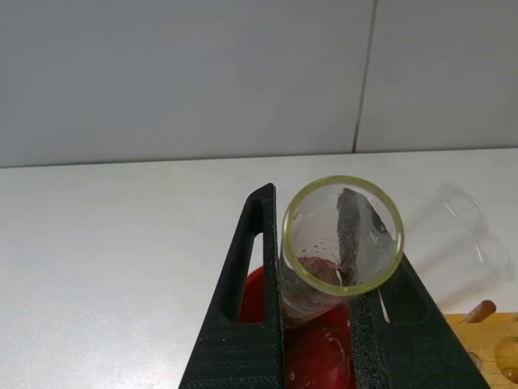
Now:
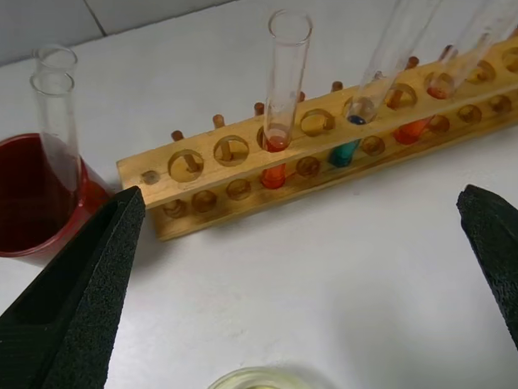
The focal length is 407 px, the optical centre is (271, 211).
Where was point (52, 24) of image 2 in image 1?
[313, 131]
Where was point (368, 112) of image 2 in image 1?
out of view
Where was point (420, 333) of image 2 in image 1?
out of view
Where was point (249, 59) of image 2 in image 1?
[517, 214]
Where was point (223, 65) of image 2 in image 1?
[485, 214]
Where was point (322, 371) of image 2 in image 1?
out of view
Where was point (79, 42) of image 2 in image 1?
[326, 151]
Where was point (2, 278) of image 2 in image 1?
out of view
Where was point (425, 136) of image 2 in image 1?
out of view
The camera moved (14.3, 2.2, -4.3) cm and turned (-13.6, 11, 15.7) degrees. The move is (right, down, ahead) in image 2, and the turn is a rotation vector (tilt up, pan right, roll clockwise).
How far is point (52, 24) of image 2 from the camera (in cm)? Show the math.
In image 1: (313, 131)
Lens distortion: small
Corrected for the turn = (313, 131) rotated by (13.6, -11, -15.7) degrees = (196, 26)
Parallax in x = 196 - 52 = 144 px
Pixels from centre = 196 - 271 = -75 px
Depth = (focal length * move right - pixels from centre * move ahead) / parallax = (407 * 14.3 - (-75) * (-4.3)) / 144 = (5820.1 - 322.5) / 144 = 5497.6 / 144 = 38.2 cm
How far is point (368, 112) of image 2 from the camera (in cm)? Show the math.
In image 1: out of view, so can't triangulate
Depth by eye ~ 26.4 cm
